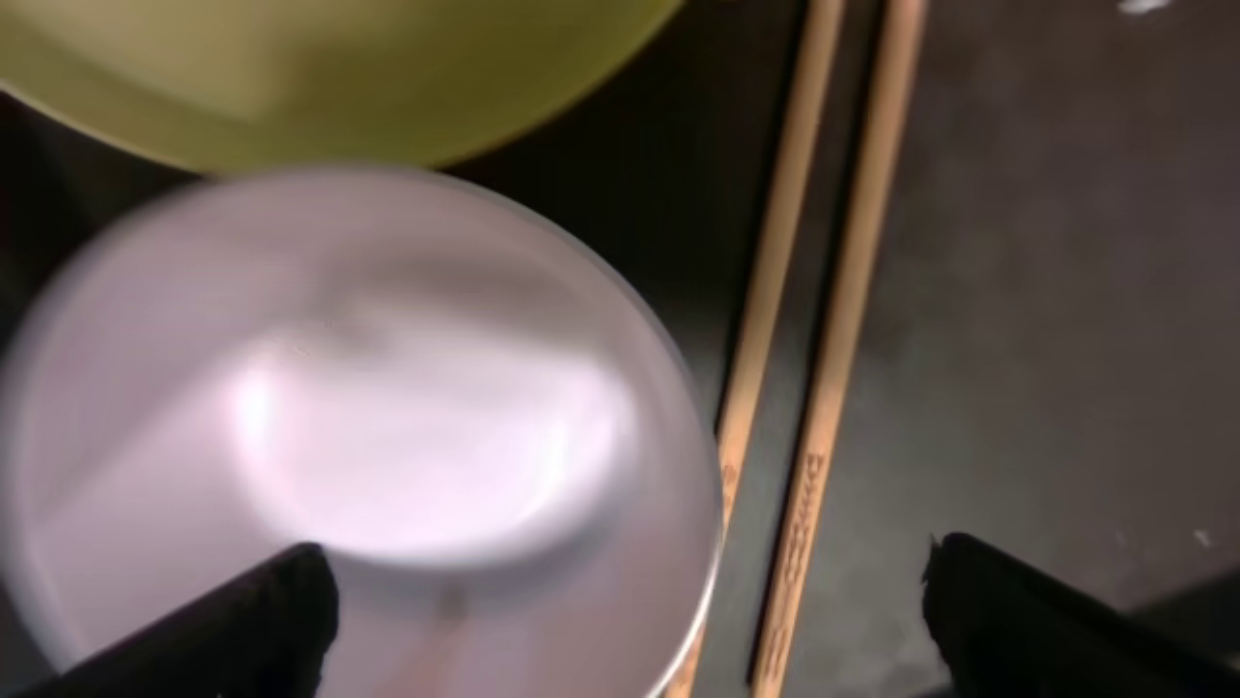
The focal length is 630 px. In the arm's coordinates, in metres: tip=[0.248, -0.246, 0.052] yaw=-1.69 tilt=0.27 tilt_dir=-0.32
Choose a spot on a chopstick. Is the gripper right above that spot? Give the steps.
Chopstick: at (863, 210)
Where the gripper would land: (608, 452)
Offset right in the image ≈ 0.058 m
Offset up in the image ≈ 0.056 m
Image right, in the arm's axes = (cos(yaw), sin(yaw)) = (cos(-1.69), sin(-1.69)) = (-0.119, -0.993)
Image up, in the arm's axes = (-sin(yaw), cos(yaw)) = (0.993, -0.119)
Move = offset right · image right + offset up · image up = 0.058 · (-0.119, -0.993) + 0.056 · (0.993, -0.119) = (0.049, -0.064) m
Target = tip + move = (0.248, -0.246) + (0.049, -0.064) = (0.297, -0.310) m
Distance to move = √(0.049² + (-0.064)²) = 0.081 m
Lined up (within 0.02 m)? 0.081 ≥ 0.02, so no
